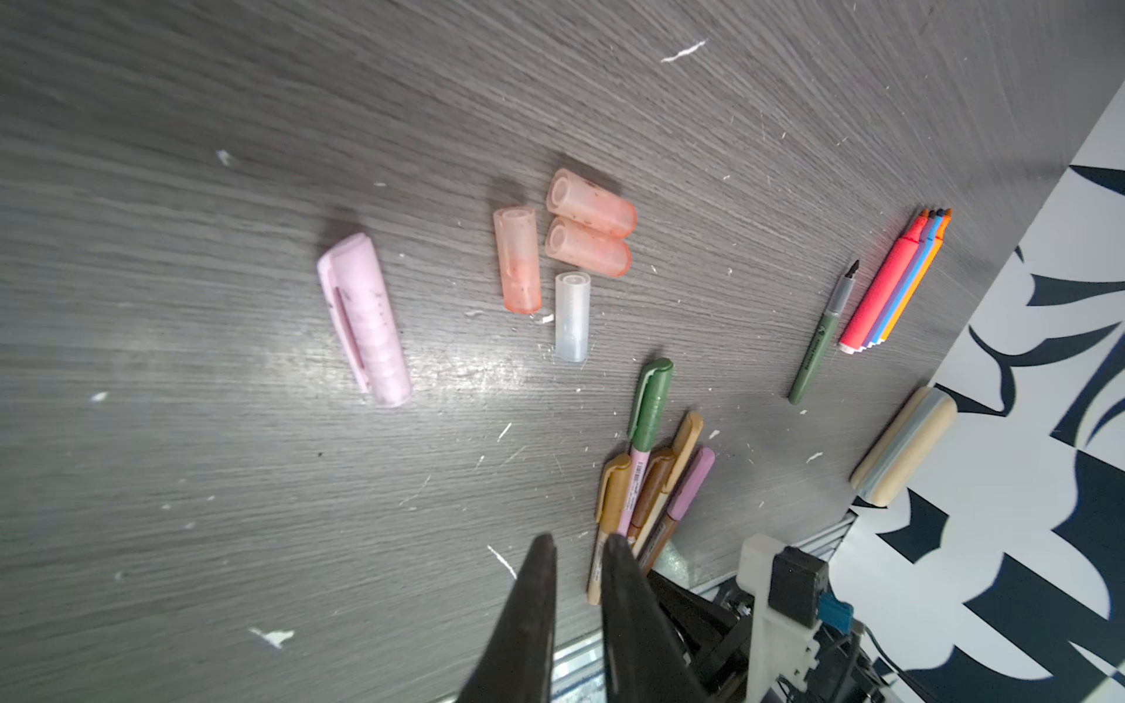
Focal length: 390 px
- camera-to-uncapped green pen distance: 321 millimetres
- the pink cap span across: 21 millimetres
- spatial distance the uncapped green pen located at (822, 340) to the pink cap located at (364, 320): 331 millimetres
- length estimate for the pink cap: 57 millimetres
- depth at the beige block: 547 millimetres
